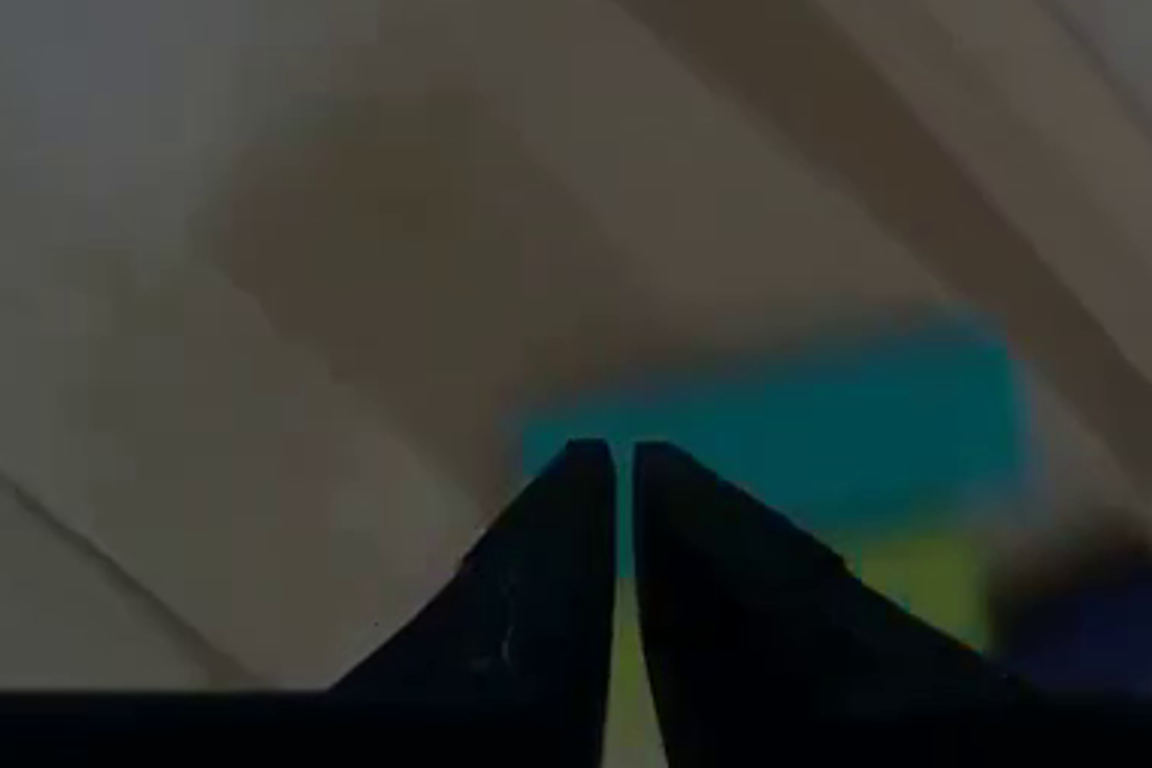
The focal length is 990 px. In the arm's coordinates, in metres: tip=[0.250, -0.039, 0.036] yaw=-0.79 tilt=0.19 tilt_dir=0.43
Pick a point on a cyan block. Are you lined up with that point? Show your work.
Cyan block: pixel (781, 436)
Spot straight below the gripper: (576, 363)
Error right in the picture ≈ 0.031 m
Error up in the picture ≈ -0.010 m
Picture right, in the arm's axes = (cos(yaw), sin(yaw)) = (cos(-0.79), sin(-0.79)) = (0.704, -0.710)
Picture up, in the arm's axes = (-sin(yaw), cos(yaw)) = (0.710, 0.704)
Move = error right · picture right + error up · picture up = 0.031 · (0.704, -0.710) + (-0.010) · (0.710, 0.704) = (0.015, -0.029) m
Goal = tip + move = (0.250, -0.039) + (0.015, -0.029) = (0.265, -0.068) m
Length of the move = √(0.015² + (-0.029)²) = 0.033 m
Lined up (within 0.02 m)? 0.033 ≥ 0.02, so no
